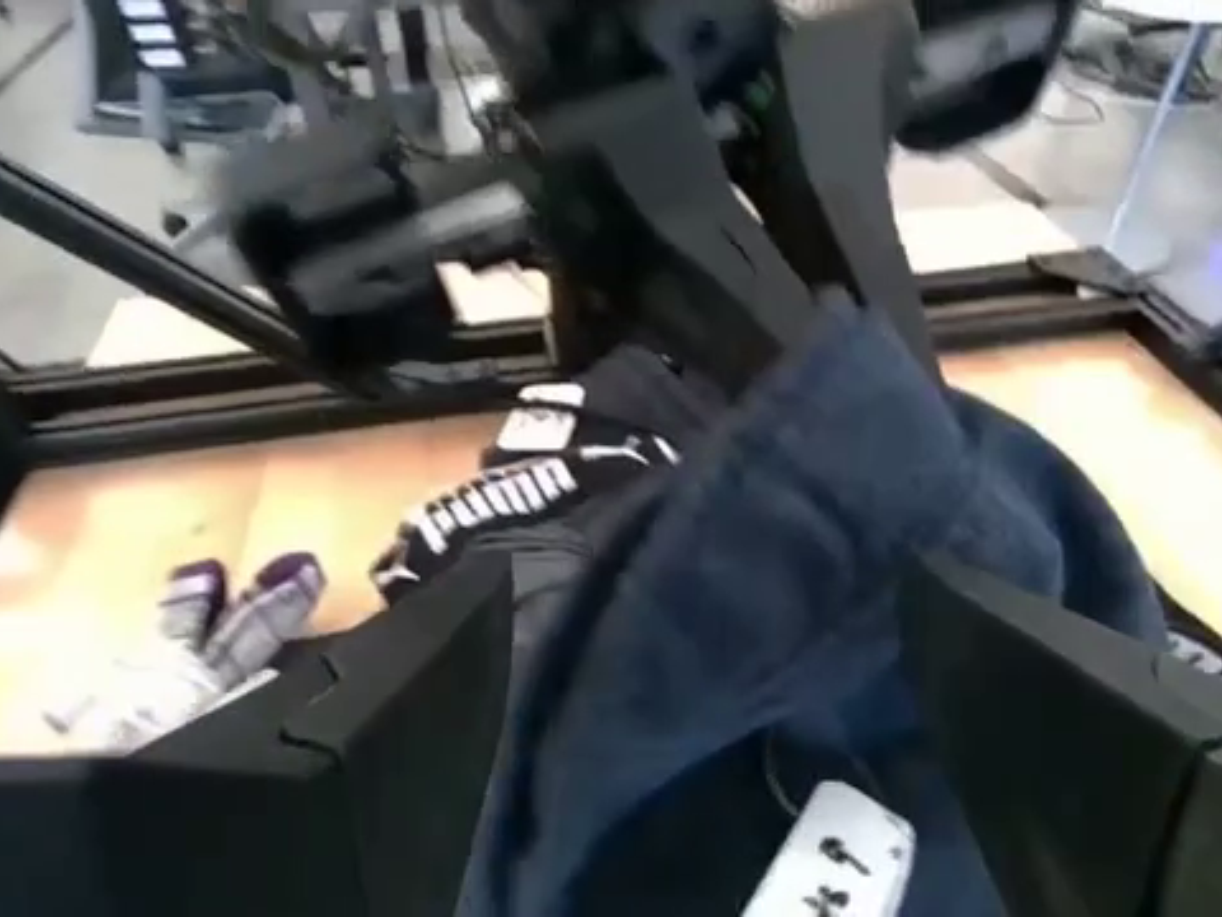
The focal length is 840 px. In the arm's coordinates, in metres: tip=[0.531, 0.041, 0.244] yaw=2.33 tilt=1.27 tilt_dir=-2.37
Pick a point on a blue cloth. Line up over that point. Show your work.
Blue cloth: at (721, 640)
Going straight down, the gripper lands at: (712, 719)
Offset right in the picture ≈ 0.002 m
Offset up in the picture ≈ 0.008 m
Picture right, in the arm's axes = (cos(yaw), sin(yaw)) = (cos(2.33), sin(2.33)) = (-0.688, 0.725)
Picture up, in the arm's axes = (-sin(yaw), cos(yaw)) = (-0.725, -0.688)
Move = offset right · picture right + offset up · picture up = 0.002 · (-0.688, 0.725) + 0.008 · (-0.725, -0.688) = (-0.007, -0.004) m
Goal = tip + move = (0.531, 0.041) + (-0.007, -0.004) = (0.524, 0.037) m
Distance to move = √((-0.007)² + (-0.004)²) = 0.008 m
Lined up to begin with (within 0.02 m)? 0.008 < 0.02, so yes
